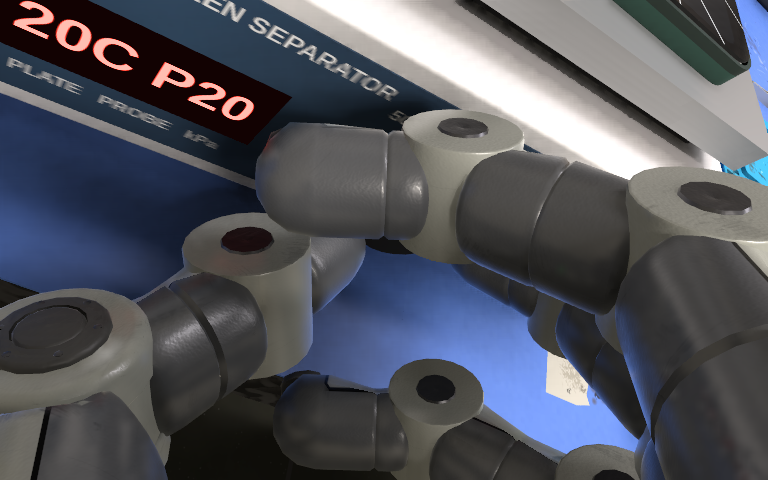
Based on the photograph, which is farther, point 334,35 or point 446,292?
point 446,292

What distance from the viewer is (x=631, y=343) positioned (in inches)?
3.15

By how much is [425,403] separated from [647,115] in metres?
0.103

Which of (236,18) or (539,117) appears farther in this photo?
(539,117)

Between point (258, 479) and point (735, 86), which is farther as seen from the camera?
point (258, 479)

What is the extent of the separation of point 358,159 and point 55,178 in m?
0.086

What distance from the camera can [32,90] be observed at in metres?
0.139

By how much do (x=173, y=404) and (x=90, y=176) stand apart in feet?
0.246

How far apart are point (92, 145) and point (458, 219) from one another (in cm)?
10.3

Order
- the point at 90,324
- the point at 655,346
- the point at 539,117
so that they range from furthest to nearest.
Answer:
the point at 539,117, the point at 90,324, the point at 655,346

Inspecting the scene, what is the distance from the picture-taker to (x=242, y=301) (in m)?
0.119

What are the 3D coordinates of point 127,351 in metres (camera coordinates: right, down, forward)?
(-0.039, 0.017, 0.099)

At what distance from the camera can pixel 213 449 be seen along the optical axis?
36.04 inches

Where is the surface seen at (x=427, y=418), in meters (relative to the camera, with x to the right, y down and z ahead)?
(0.009, 0.037, 0.135)

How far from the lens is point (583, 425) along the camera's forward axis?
235 millimetres

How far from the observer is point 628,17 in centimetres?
15.1

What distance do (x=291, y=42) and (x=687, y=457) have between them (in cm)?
9.7

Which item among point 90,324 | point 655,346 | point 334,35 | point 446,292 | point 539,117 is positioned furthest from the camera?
point 446,292

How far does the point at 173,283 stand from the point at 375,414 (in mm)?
52

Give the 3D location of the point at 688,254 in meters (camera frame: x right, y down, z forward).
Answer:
(0.037, 0.002, 0.078)

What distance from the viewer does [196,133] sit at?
0.150 metres

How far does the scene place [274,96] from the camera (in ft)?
0.451

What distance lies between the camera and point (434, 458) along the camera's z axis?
0.442 feet
